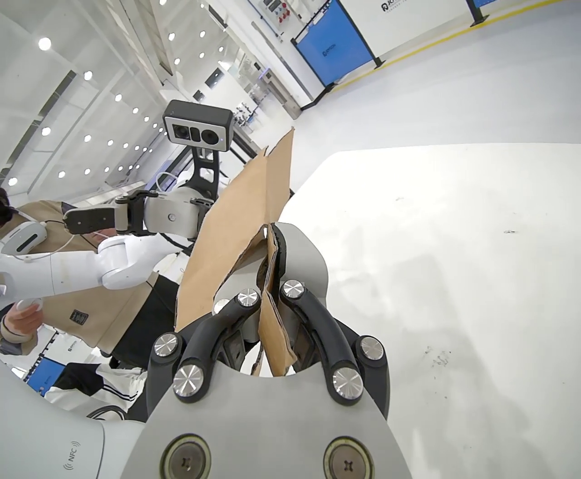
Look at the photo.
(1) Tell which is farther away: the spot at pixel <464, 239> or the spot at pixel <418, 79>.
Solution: The spot at pixel <418, 79> is more distant.
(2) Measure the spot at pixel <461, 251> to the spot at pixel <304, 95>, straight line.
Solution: Around 4.614 m, point to point.
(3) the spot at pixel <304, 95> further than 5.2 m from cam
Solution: No.
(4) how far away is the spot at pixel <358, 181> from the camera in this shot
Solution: Its depth is about 0.525 m.
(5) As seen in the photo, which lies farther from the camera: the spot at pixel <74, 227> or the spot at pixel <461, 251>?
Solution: The spot at pixel <461, 251>, I'd say.
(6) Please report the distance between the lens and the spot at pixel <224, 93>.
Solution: I'd estimate 5.237 m.
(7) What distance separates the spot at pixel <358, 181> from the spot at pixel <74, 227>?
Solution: It comes to 0.518 m.
